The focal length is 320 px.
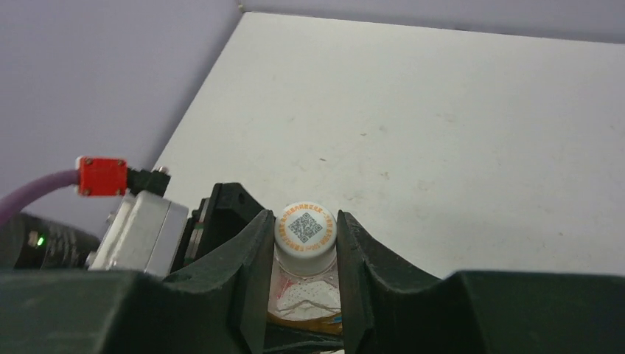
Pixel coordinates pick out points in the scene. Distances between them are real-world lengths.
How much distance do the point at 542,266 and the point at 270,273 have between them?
0.482m

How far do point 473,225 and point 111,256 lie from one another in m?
0.502

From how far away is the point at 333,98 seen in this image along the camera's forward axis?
2.219 feet

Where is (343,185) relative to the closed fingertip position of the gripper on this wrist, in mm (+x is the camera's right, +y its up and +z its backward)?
(65, 2, -443)

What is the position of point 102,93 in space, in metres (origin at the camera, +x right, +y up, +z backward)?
(-0.409, 0.164, -0.624)

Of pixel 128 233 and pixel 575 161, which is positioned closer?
pixel 128 233

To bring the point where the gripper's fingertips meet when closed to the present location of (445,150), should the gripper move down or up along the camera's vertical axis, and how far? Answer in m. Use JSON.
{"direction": "up", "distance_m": 0.063}

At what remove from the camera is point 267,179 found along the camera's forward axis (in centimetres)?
64.7

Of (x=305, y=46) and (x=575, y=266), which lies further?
(x=305, y=46)

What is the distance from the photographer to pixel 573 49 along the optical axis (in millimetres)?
562

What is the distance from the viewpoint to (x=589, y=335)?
3.0cm

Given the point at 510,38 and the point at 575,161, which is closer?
the point at 575,161

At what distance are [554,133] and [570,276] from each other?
61.4 centimetres

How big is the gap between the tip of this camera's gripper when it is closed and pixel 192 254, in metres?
0.082

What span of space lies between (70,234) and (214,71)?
707mm

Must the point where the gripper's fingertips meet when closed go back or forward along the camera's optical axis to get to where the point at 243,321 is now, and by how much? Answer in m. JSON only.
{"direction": "back", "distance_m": 0.068}

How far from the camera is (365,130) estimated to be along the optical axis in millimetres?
623

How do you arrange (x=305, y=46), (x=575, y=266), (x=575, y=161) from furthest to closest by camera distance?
(x=305, y=46), (x=575, y=161), (x=575, y=266)

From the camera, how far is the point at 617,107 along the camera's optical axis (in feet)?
1.655

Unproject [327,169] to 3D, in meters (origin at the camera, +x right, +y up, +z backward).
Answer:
(0.033, 0.014, -0.615)

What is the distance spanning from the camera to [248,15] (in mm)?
867

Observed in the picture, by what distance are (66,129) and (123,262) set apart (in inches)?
23.59

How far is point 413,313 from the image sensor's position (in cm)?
4.7

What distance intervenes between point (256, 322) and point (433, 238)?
18.36 inches

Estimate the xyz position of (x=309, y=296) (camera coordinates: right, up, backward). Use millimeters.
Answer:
(0, -63, -170)

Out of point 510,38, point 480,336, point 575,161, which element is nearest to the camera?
point 480,336

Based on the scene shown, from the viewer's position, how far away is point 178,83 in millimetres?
773
